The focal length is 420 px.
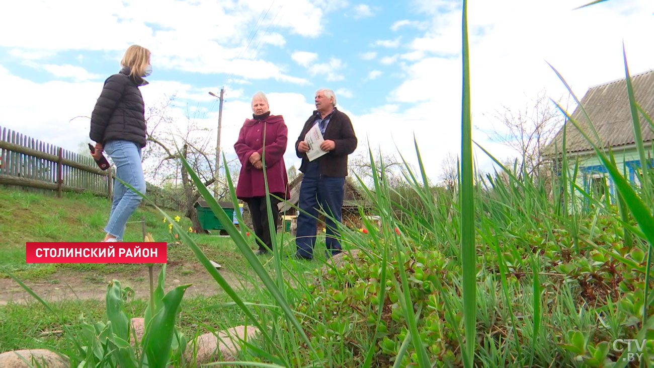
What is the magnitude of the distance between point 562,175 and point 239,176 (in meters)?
4.57

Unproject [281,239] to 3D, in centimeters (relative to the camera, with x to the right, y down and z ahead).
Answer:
(-11, 14, 106)

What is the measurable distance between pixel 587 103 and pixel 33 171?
2452 centimetres

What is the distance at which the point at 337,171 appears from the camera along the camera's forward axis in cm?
455

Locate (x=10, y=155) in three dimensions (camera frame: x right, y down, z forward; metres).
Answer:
(-8.31, -0.75, 11.13)

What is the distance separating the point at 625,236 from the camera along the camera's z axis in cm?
96

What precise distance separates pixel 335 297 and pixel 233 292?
600 mm

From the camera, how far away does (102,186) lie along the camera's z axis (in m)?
16.3

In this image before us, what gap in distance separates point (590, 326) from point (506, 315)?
6.5 inches

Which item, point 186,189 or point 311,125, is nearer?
point 311,125

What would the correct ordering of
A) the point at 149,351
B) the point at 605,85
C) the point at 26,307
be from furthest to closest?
1. the point at 605,85
2. the point at 26,307
3. the point at 149,351

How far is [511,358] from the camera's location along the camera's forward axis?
0.77 meters

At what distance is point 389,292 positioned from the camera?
105cm

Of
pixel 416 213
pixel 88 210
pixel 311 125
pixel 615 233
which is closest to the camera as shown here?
pixel 615 233

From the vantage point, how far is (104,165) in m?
4.54

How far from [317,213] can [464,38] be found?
7705 mm

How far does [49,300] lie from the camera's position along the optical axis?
103 inches

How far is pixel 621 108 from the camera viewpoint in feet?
63.4

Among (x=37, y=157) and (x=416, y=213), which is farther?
(x=37, y=157)

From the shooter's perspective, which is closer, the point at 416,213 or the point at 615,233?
the point at 615,233

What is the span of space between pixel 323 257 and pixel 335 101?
3414mm

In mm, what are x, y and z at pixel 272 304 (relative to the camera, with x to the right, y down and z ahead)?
(-153, 340, 1199)

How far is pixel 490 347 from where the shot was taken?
2.61ft
